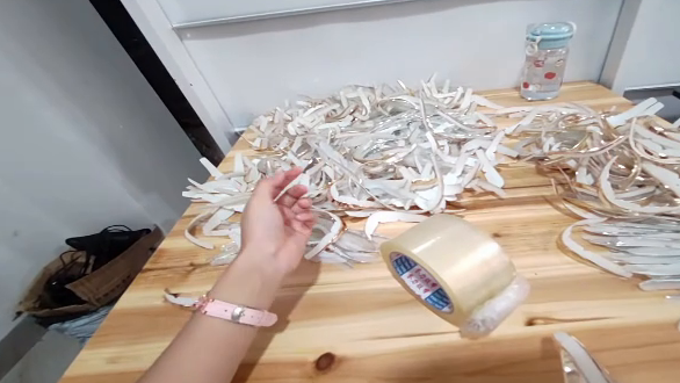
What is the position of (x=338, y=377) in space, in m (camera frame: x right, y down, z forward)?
(0.002, 0.201, 0.308)

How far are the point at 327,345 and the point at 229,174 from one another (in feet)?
1.33

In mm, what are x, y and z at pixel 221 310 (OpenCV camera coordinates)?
(-86, 119, 297)

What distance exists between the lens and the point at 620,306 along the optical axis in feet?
0.98

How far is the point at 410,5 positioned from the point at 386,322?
2.429 ft

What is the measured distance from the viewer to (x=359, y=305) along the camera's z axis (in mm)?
362

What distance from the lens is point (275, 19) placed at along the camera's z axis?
72.8 cm

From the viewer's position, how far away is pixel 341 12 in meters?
0.70

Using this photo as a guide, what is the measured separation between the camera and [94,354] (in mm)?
384

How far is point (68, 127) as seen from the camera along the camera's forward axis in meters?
1.23

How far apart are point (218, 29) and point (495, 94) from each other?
0.60m

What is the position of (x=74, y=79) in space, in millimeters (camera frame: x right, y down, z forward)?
(-764, -441, 1179)

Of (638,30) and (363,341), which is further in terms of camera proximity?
(638,30)

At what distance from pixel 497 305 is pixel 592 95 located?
0.72 meters

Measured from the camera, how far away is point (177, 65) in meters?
0.75

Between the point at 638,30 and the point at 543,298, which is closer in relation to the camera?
the point at 543,298

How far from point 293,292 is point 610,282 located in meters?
0.31

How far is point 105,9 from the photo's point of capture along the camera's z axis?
4.085ft

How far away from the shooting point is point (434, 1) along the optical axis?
0.68 meters

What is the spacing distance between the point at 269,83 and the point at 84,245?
3.445 feet
